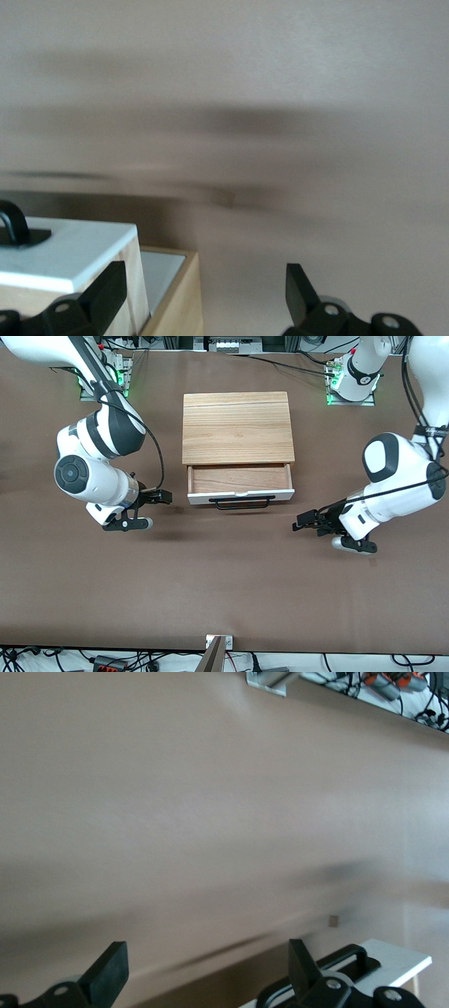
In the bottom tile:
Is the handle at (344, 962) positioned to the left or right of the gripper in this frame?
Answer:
right
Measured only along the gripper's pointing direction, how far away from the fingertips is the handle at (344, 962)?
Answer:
roughly 0.178 metres
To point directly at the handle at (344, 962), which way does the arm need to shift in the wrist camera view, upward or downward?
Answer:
down
